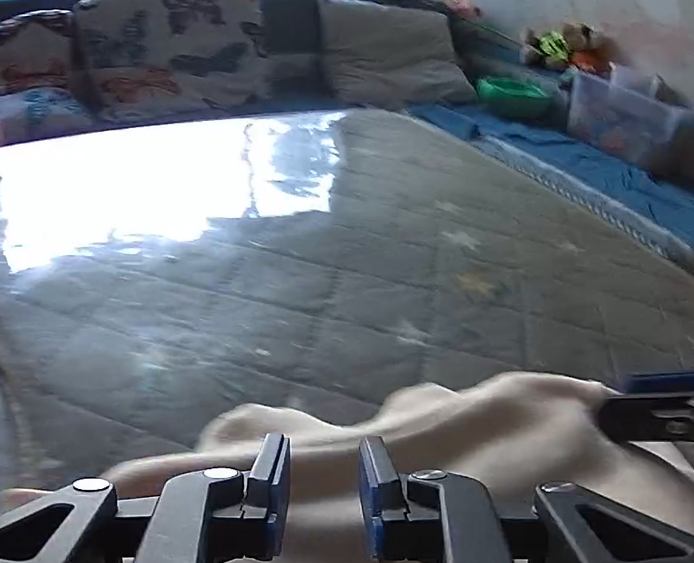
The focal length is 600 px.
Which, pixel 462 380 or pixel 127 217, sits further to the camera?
pixel 127 217

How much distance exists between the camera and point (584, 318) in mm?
345

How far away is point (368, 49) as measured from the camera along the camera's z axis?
2.056m

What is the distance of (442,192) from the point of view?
1.586ft

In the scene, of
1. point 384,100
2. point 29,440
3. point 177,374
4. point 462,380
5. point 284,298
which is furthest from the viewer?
point 384,100

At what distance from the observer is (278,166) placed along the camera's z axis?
0.477 meters

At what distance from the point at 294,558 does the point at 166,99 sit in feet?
5.514

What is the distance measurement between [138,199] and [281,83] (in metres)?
1.705

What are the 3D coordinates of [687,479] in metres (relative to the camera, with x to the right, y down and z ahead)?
(0.132, 0.074, 0.191)

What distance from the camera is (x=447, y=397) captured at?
0.235 meters

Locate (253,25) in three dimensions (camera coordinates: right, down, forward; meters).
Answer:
(-0.299, -0.841, 1.795)

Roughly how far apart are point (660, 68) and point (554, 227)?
188.3 centimetres

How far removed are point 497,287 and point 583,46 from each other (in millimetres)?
2052

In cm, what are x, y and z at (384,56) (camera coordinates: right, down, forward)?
(14.4, -83.2, 208.0)

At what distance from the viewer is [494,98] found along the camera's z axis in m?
2.014

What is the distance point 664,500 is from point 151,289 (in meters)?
0.263

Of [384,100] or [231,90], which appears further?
[384,100]

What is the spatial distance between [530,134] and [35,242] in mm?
1774

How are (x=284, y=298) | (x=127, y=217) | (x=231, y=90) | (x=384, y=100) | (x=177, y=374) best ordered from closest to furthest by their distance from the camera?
(x=177, y=374), (x=284, y=298), (x=127, y=217), (x=231, y=90), (x=384, y=100)

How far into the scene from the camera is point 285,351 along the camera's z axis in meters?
0.281

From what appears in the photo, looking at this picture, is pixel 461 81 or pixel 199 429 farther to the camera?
pixel 461 81

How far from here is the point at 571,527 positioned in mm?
79

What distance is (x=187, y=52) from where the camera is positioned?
5.503 feet
